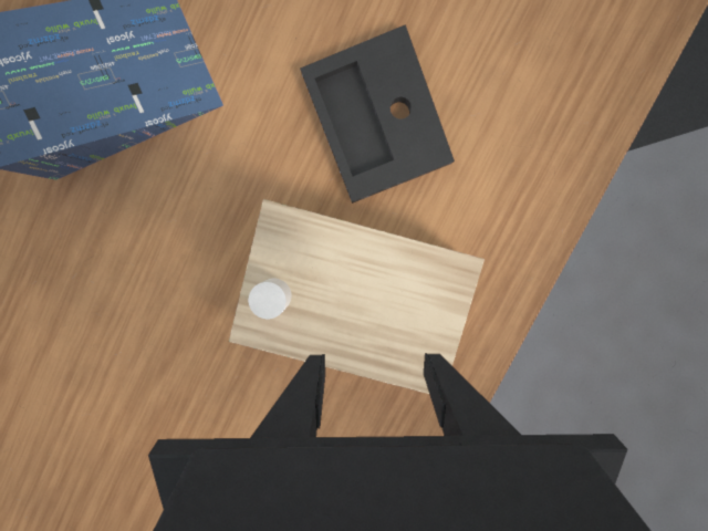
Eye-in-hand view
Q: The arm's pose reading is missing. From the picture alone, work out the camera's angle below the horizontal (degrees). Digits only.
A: 85
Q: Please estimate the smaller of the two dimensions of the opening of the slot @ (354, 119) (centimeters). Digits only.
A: 3.2
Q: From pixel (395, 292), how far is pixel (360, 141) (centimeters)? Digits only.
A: 11.5
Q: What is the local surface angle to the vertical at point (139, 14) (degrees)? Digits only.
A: 72
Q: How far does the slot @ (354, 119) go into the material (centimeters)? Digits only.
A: 0.7
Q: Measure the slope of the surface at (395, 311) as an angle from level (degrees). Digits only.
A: 0
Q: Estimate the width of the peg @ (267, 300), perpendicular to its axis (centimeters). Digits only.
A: 2.1
